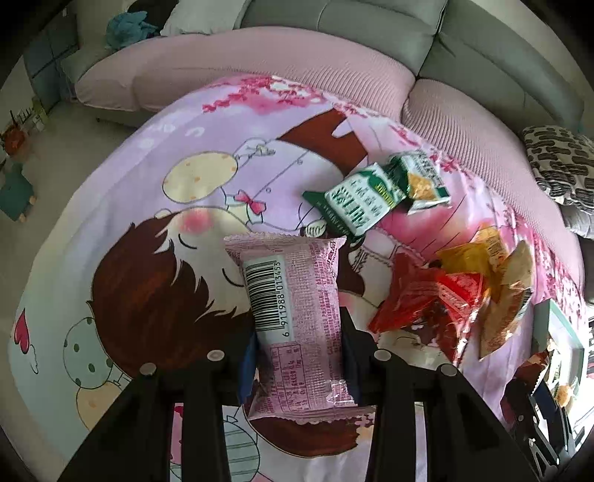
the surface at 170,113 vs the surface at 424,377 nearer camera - The surface at 424,377
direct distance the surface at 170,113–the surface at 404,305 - 12.7 inches
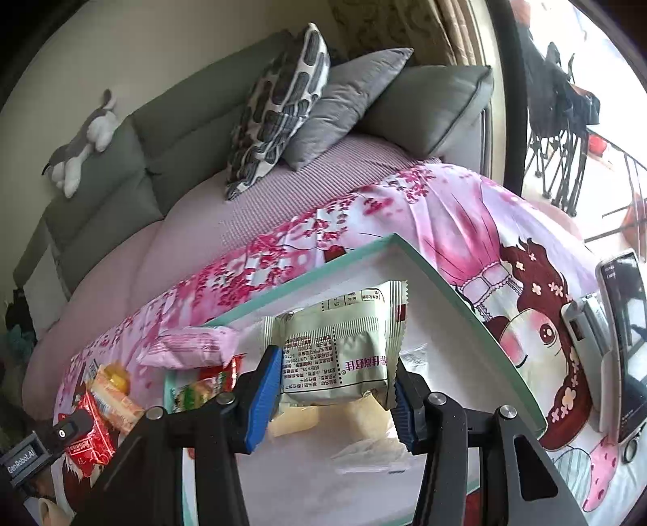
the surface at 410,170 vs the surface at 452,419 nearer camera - The surface at 452,419
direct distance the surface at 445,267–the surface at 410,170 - 9.2 inches
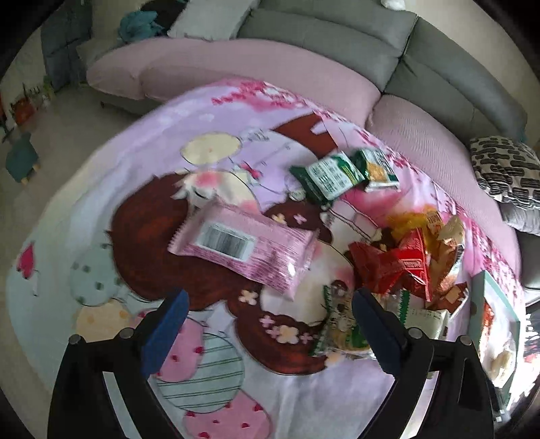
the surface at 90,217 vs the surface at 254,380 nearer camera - The surface at 254,380
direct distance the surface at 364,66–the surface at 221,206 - 36.5 inches
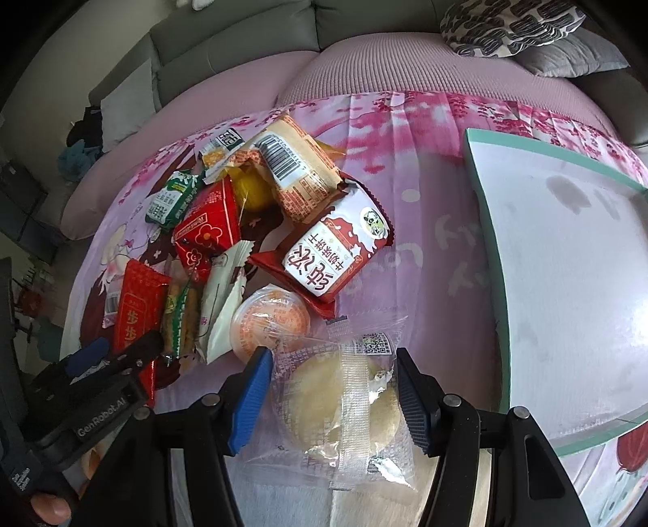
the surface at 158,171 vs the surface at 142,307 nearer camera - The surface at 142,307
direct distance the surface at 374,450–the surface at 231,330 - 3.5 inches
